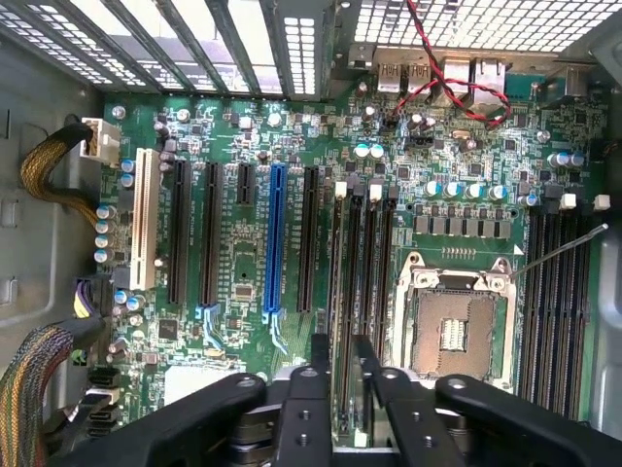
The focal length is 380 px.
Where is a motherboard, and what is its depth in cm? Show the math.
Pixel: (264, 224)
Edges: (106, 273), (596, 253)
Size in the image = √((596 − 106)² + (273 − 253)²) = 490 px
Actual size ≈ 31.5 cm
Distance = focal length × actual size / size in the image = 380 × 31.5 / 490 = 24.4 cm
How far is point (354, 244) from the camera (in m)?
0.24
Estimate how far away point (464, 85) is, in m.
0.21
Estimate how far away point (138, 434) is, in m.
0.08
